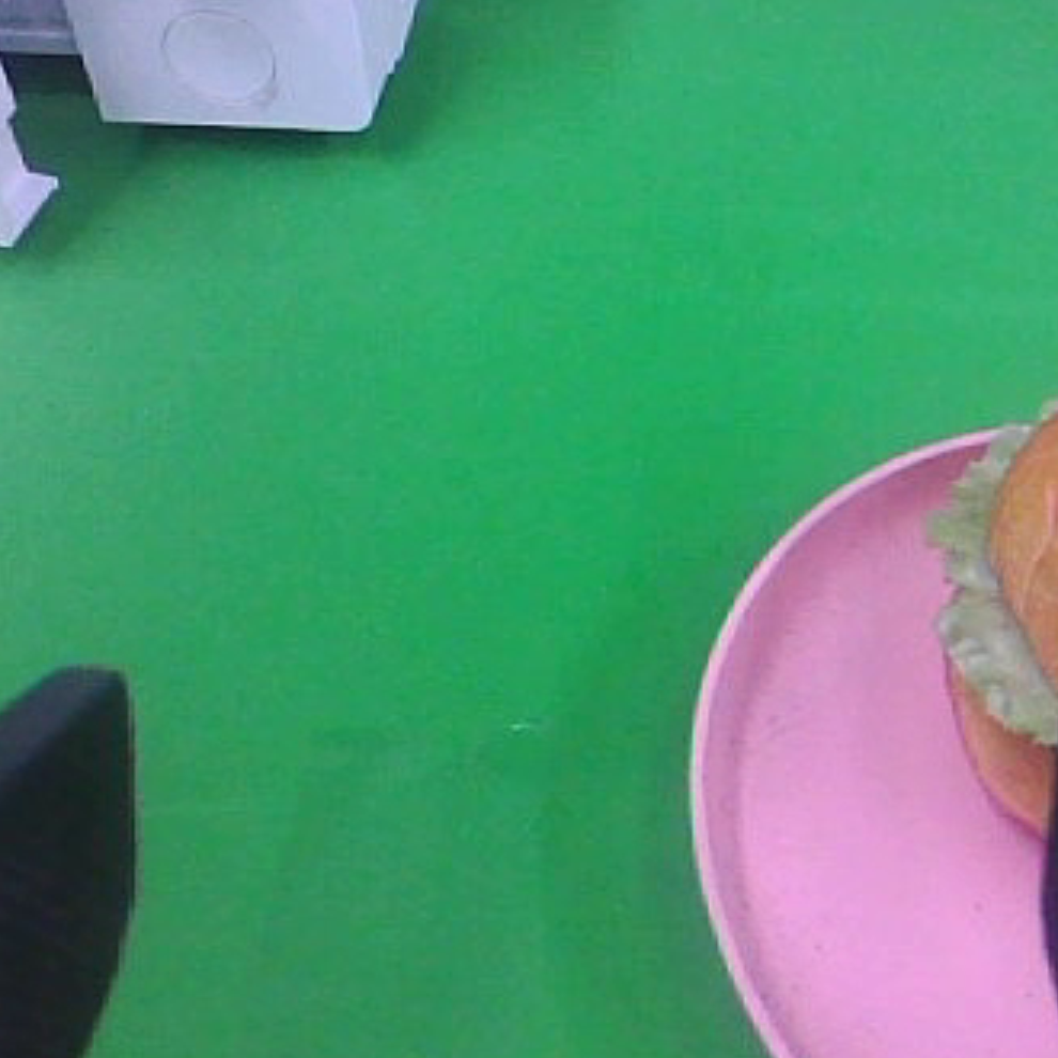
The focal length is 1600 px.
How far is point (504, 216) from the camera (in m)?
0.513
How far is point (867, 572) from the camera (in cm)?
40.9
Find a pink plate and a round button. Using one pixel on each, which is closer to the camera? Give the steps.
Pink plate: at (873, 896), depth ≈ 36.1 cm
Round button: at (216, 49), depth ≈ 49.9 cm
Comparison: 36.1 < 49.9
Closer to the camera: pink plate
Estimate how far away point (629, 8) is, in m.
0.585
